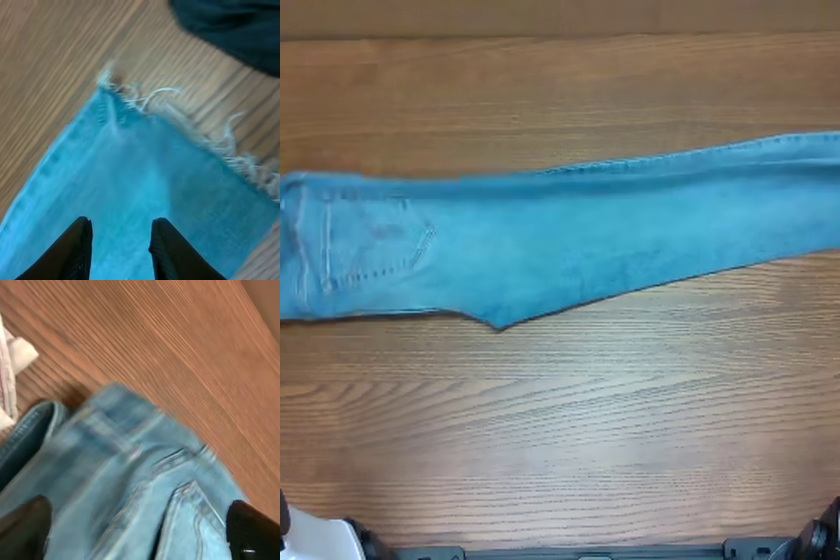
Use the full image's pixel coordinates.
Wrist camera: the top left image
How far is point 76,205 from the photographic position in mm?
222

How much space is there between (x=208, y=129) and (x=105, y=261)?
141 mm

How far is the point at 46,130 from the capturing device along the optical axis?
22.8 cm

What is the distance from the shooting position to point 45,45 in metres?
0.224

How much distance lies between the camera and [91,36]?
0.210m

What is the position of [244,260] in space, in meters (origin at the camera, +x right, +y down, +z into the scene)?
(0.074, 0.086, 0.185)

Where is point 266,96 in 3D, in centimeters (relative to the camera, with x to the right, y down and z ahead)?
(8.4, -3.0, 17.5)

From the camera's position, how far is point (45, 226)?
0.233 meters

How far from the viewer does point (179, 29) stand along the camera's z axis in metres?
0.189

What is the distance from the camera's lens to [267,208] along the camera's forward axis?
179 millimetres

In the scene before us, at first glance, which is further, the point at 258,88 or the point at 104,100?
the point at 104,100

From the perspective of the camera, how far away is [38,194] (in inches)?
9.20

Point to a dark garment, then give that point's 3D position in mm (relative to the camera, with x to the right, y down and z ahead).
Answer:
[278,39], at (84, -61, 158)

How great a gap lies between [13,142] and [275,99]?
8.91 inches

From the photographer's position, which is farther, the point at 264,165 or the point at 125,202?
the point at 125,202

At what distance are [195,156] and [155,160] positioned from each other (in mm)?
31

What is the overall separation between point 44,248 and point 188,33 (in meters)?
0.227

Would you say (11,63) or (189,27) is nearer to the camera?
(189,27)
